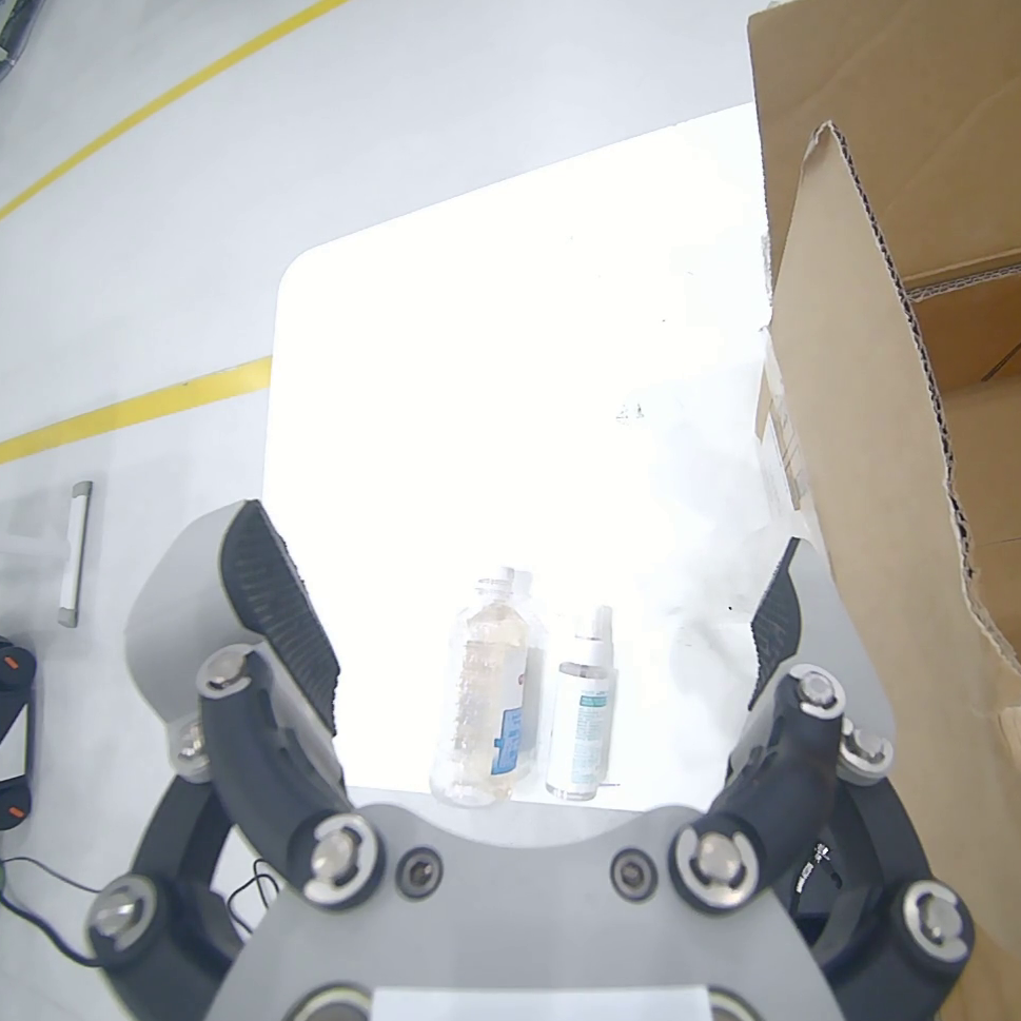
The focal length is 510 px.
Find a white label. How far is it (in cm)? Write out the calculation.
Pixel: (584, 701)
Edge pixels: (572, 793), (586, 679)
Span in pixels = sqrt((586 - 572)^2 + (793 - 679)^2) = 115 px
Actual span: about 8.1 cm
Depth = focal length * actual span / span in pixels = 510 * 8.1 / 115 = 35.9 cm
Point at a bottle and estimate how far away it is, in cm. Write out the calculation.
Pixel: (476, 759)
Edge pixels: (467, 806), (509, 568)
Span in pixels = sqrt((509 - 467)^2 + (806 - 568)^2) = 242 px
Actual span: about 17.9 cm
Depth = focal length * actual span / span in pixels = 510 * 17.9 / 242 = 37.7 cm
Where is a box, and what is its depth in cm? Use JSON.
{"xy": [992, 404], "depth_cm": 33.4}
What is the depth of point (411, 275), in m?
0.48
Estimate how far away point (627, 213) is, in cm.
41.4
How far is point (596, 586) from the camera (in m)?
0.39
